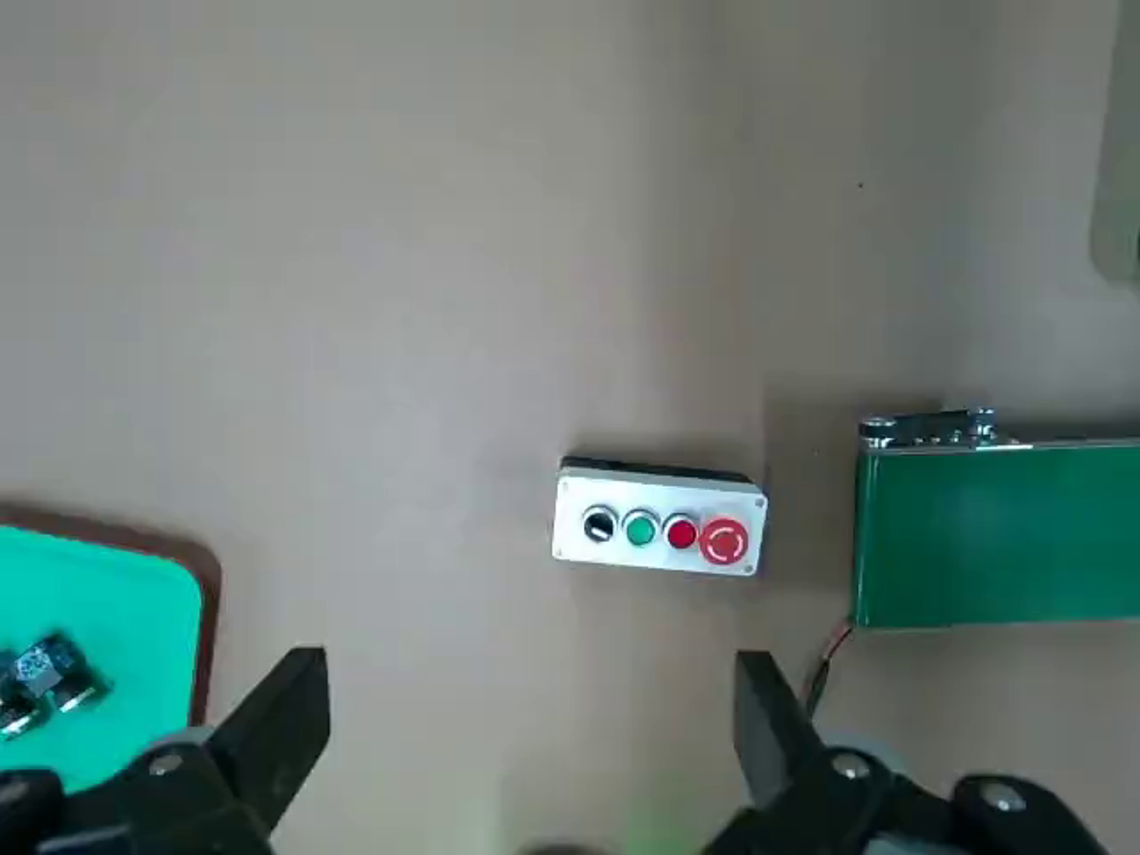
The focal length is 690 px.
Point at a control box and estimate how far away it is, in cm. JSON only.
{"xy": [659, 521], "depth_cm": 55.7}
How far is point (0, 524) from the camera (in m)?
0.63
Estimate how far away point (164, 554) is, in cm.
63.7
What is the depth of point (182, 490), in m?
0.62
